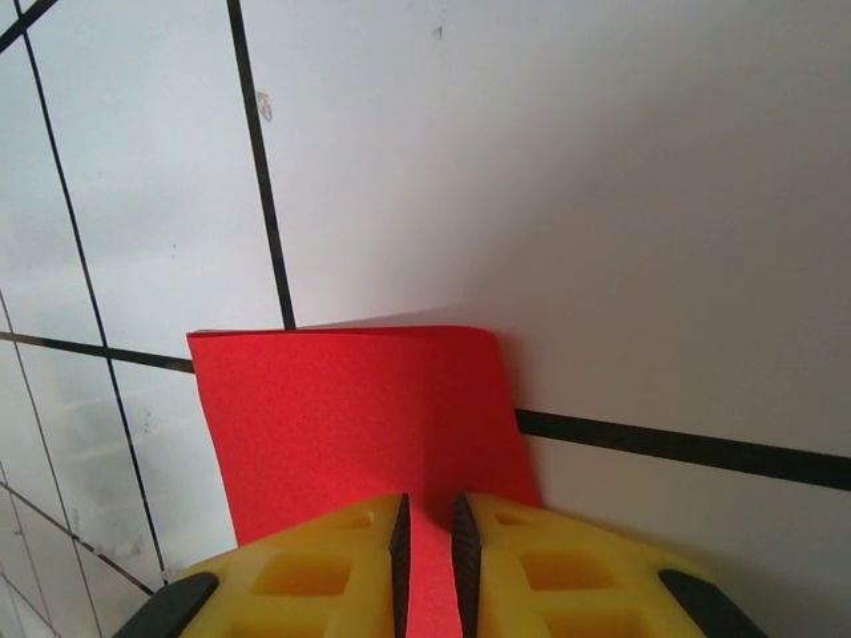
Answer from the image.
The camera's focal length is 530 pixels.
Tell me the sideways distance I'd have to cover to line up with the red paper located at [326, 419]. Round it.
left 0.02 meters
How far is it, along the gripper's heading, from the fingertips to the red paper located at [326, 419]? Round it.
about 0.02 meters
